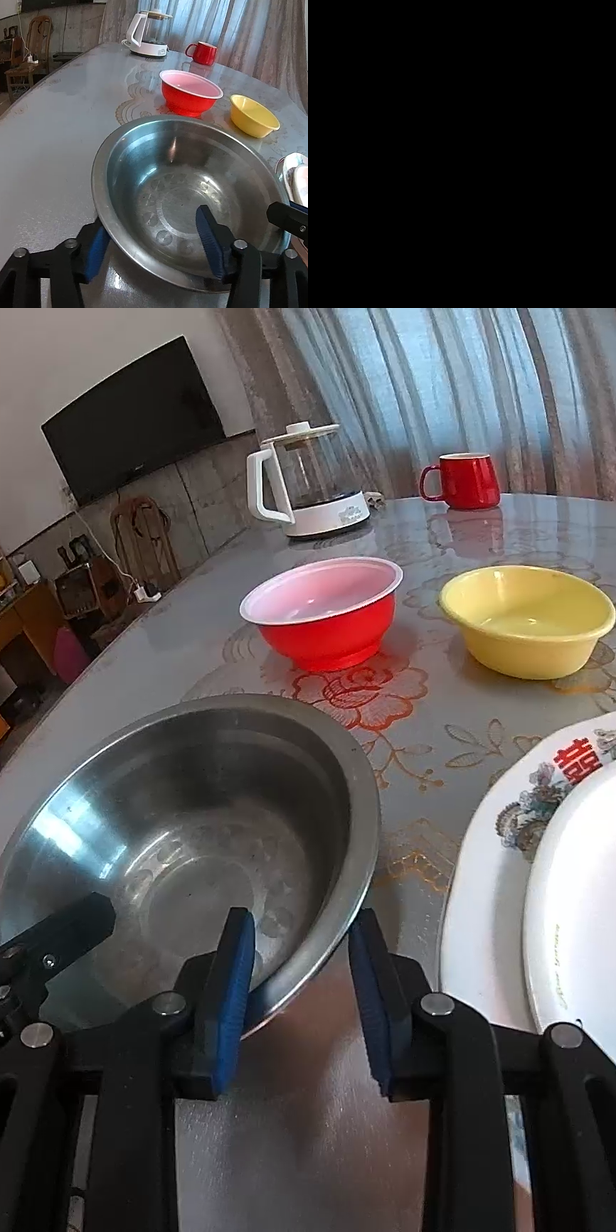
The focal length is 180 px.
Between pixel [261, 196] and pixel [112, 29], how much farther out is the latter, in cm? 132.1
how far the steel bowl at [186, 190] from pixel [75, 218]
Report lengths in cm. 11.4
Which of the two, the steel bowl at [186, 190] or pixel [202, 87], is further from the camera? pixel [202, 87]
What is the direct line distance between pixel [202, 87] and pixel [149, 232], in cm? 29.2
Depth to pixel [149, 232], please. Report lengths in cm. 14.8
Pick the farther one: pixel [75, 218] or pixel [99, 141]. pixel [99, 141]
